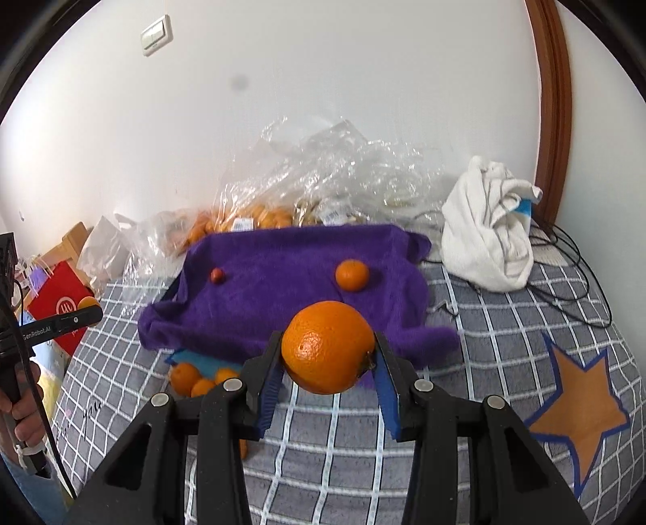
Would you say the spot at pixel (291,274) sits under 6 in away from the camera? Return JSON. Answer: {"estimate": false}
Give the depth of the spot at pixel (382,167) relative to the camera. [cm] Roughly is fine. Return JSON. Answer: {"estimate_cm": 39}
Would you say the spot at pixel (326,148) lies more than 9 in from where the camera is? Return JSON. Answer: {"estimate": true}
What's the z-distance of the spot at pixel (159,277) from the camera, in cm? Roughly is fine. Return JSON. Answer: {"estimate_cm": 40}
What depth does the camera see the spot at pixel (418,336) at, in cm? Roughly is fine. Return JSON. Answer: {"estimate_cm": 20}
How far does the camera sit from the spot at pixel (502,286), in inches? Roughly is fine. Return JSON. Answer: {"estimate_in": 10}
